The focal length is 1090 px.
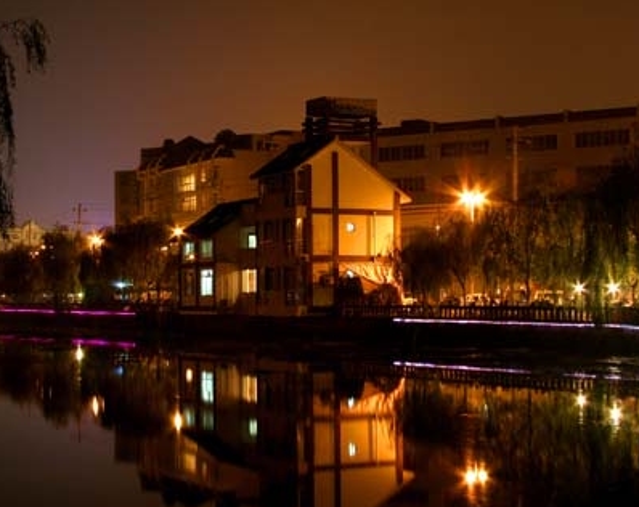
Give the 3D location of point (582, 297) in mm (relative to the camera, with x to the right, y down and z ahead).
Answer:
(11314, 1906, 47794)

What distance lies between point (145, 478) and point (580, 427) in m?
9.45

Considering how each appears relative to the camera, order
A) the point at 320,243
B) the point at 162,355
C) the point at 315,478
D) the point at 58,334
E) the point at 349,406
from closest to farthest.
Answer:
1. the point at 315,478
2. the point at 349,406
3. the point at 162,355
4. the point at 320,243
5. the point at 58,334

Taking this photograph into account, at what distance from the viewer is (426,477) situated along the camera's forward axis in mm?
17480

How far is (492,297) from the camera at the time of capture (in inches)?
2051

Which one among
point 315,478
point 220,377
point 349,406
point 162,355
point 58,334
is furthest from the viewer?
point 58,334

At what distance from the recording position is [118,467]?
19.5 meters

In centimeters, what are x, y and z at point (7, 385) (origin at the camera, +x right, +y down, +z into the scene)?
(-1040, 441, 3604)

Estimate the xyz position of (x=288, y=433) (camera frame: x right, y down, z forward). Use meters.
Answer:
(-0.66, 3.82, 23.13)

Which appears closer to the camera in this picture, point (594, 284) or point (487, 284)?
point (594, 284)

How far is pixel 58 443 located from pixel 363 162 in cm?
4128

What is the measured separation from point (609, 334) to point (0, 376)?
22139 millimetres

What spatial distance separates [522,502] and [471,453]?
4464 millimetres

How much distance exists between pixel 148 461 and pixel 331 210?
134ft

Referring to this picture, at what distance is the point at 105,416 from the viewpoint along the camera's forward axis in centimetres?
2715

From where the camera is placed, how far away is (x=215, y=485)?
17.5 metres

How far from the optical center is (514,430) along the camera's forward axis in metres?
22.6

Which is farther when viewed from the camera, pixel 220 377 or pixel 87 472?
pixel 220 377

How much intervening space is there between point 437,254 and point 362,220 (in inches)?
299

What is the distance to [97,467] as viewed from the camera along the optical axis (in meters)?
19.5

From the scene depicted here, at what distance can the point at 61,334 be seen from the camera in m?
74.1

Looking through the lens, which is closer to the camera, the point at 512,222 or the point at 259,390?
the point at 259,390

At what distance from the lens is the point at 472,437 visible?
21.7 m
